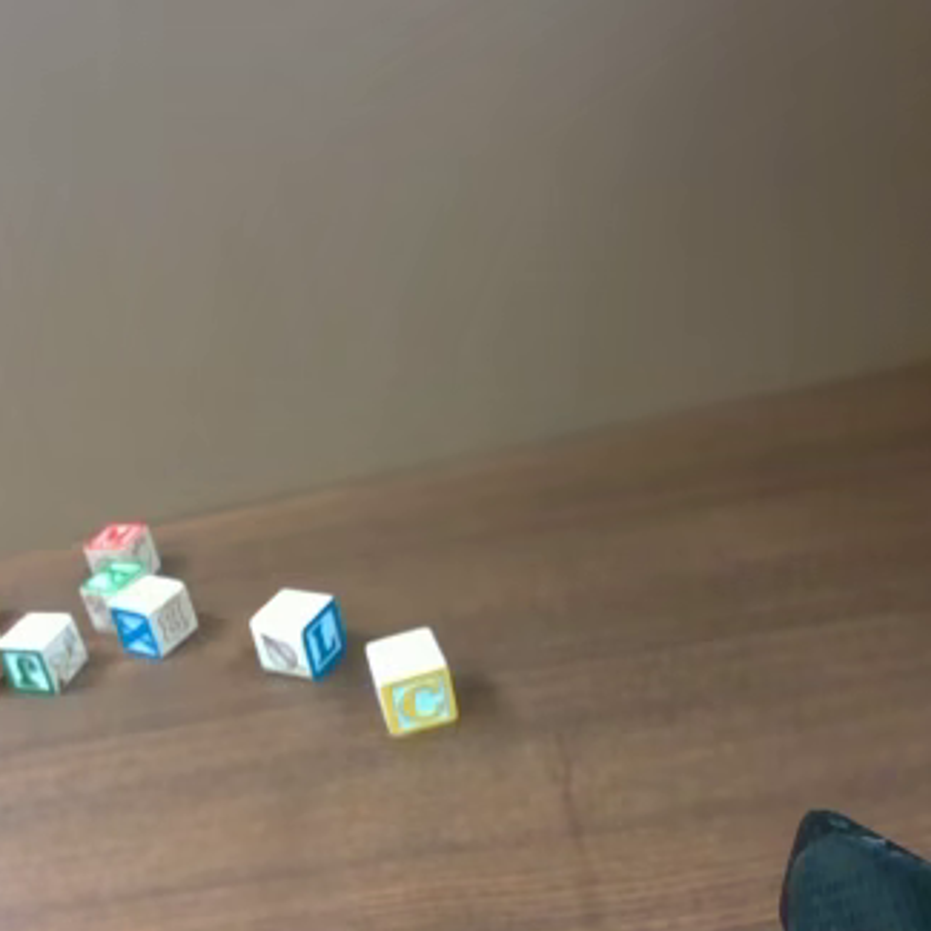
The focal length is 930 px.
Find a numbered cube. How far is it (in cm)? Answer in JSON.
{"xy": [408, 660], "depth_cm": 38.8}
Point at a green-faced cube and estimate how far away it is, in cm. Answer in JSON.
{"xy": [44, 645], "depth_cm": 46.9}
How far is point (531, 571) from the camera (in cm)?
48.3
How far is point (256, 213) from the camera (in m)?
0.557
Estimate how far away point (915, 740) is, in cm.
32.8
